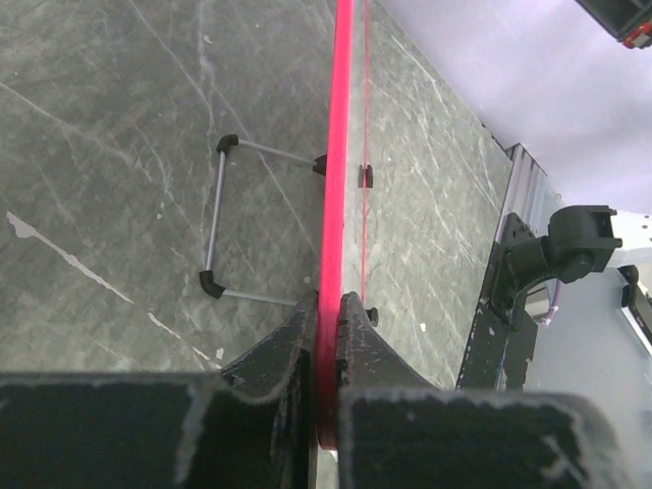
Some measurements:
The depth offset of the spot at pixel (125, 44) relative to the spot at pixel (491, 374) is -0.14 m.
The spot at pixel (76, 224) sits 0.33 m from the camera.
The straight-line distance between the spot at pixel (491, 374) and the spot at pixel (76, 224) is 0.48 m.
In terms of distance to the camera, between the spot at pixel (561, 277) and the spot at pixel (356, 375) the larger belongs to the spot at pixel (561, 277).
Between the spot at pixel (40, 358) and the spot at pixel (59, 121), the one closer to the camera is the spot at pixel (40, 358).
